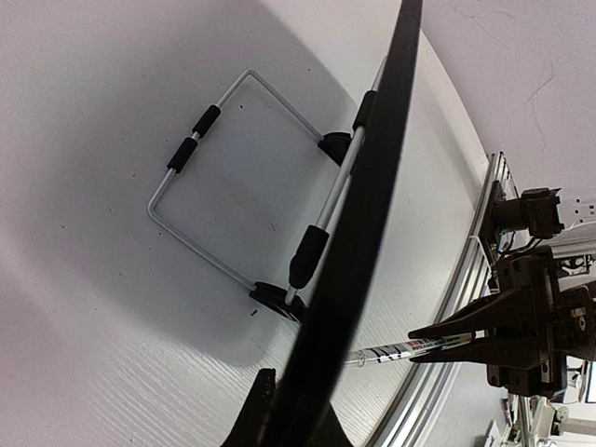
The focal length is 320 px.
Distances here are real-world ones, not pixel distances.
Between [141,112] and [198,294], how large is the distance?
0.14 meters

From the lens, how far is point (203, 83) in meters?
0.23

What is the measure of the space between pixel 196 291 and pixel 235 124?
0.435 feet

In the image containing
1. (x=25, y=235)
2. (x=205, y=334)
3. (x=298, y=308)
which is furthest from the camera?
(x=298, y=308)

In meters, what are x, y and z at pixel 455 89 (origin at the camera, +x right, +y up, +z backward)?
(0.362, 0.279, -0.590)

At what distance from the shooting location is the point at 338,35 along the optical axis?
353 millimetres

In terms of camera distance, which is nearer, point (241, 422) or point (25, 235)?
point (241, 422)

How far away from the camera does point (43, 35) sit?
15.8 cm

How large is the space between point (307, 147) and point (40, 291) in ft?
0.80

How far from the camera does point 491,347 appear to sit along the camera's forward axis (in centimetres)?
15.3

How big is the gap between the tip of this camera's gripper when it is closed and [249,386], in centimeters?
14.8

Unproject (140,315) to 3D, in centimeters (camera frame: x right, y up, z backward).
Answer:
(-9.6, -6.3, -18.2)

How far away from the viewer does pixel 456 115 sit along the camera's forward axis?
1.768 ft

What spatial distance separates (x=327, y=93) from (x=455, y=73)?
439 mm

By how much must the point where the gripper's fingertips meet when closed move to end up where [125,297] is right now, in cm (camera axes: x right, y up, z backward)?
(-10.5, 0.1, -8.5)

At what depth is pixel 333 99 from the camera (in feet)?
1.06

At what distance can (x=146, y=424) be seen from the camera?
16.8 centimetres

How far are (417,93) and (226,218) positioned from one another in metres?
0.39

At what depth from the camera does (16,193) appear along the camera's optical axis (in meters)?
0.14

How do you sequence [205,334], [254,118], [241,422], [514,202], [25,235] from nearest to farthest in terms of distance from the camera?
[241,422]
[25,235]
[205,334]
[254,118]
[514,202]

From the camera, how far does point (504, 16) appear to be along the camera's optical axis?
1.409 ft

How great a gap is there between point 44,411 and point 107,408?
4.4 cm

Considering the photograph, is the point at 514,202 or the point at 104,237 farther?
the point at 514,202

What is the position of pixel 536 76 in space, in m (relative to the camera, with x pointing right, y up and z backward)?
(0.498, 0.284, -0.461)

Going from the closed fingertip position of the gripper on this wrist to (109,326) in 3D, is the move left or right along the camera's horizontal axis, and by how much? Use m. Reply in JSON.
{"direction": "left", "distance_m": 0.113}

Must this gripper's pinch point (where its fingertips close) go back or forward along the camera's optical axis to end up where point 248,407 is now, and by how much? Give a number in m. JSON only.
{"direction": "back", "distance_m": 0.024}

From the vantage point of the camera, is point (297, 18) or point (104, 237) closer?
point (104, 237)
